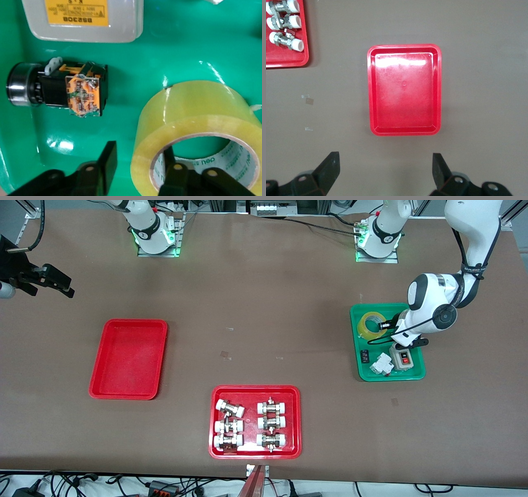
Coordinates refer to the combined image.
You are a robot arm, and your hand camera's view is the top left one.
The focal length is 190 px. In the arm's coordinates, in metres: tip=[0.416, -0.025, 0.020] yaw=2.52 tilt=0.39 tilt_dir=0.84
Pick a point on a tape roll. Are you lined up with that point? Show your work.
Tape roll: at (209, 131)
Spot straight below the gripper: (138, 151)
Gap right in the image ≈ 0.050 m
Gap up in the image ≈ 0.041 m
Image right, in the arm's axes = (cos(yaw), sin(yaw)) = (cos(2.52), sin(2.52)) = (-0.813, 0.582)
Image up, in the arm's axes = (-sin(yaw), cos(yaw)) = (-0.582, -0.813)
Move = gap right * image right + gap up * image up = 0.050 * (-0.813, 0.582) + 0.041 * (-0.582, -0.813) = (-0.065, -0.004) m
New position = tip + move = (0.416, -0.025) + (-0.065, -0.004) = (0.351, -0.029) m
Distance to move = sqrt((-0.065)^2 + (-0.004)^2) = 0.065 m
Lined up (within 0.02 m)? 0.065 >= 0.02, so no
